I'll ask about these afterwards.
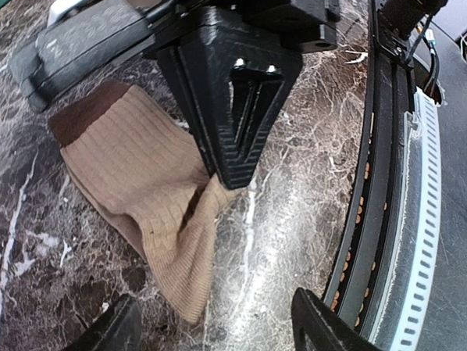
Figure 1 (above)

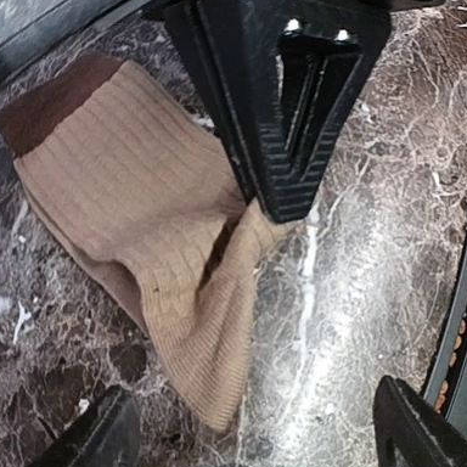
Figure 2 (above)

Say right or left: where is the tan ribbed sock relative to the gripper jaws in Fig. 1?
left
